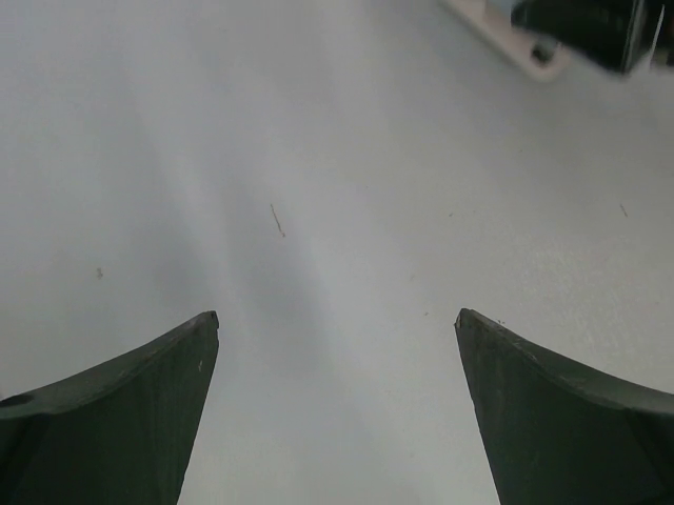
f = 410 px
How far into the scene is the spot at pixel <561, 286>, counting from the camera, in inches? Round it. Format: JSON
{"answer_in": 11}
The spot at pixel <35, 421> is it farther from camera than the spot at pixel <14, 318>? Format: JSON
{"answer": false}
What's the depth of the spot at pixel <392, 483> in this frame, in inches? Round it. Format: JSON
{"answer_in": 11}
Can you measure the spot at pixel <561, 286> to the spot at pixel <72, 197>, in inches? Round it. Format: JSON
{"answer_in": 14}
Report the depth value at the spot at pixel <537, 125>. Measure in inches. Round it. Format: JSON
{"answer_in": 11}
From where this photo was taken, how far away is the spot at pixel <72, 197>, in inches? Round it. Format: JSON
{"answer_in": 12}
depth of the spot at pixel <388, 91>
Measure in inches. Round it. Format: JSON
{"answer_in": 11}
